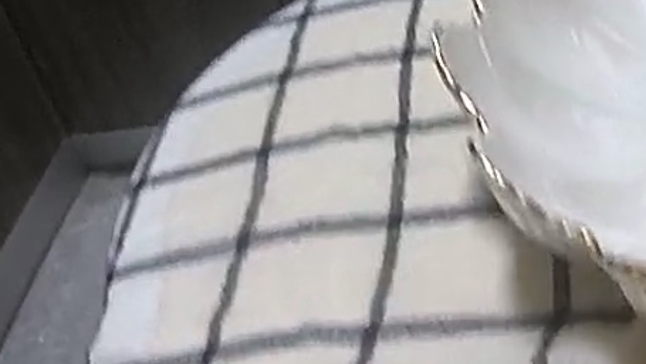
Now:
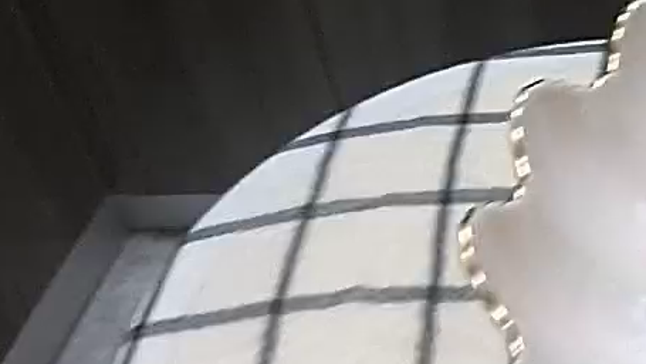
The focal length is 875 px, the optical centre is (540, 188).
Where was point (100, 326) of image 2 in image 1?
[64, 263]
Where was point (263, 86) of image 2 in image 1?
[214, 15]
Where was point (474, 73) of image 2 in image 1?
out of view
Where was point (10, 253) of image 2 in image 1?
out of view
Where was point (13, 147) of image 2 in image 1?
out of view
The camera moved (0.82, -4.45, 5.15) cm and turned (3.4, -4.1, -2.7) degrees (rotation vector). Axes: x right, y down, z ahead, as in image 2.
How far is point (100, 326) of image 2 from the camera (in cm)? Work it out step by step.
In image 1: (64, 263)
Lens distortion: too large to triangulate
Depth by eye ~ 101.7 cm
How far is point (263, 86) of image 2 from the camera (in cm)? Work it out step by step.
In image 1: (214, 15)
Lens distortion: too large to triangulate
Depth by eye ~ 93.5 cm
